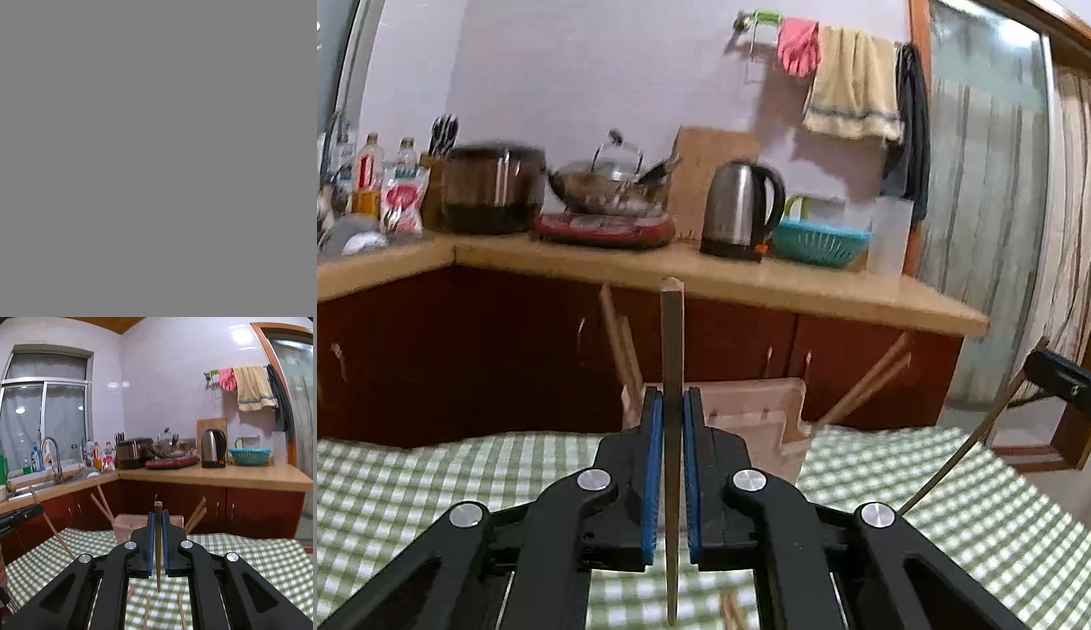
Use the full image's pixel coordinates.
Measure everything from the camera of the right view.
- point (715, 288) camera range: 72.1 cm
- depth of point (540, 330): 79.0 cm
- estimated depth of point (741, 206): 89.5 cm
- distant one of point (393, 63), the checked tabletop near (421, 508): point (393, 63)
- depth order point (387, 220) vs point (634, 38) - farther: point (634, 38)
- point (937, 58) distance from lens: 124.3 cm
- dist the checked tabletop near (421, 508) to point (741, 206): 82.2 cm
